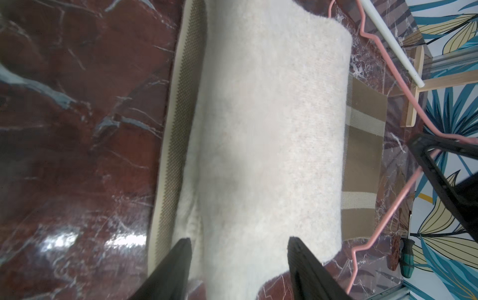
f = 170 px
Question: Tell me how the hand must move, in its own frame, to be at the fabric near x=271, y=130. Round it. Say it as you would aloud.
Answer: right: three centimetres, up: three centimetres, forward: nine centimetres

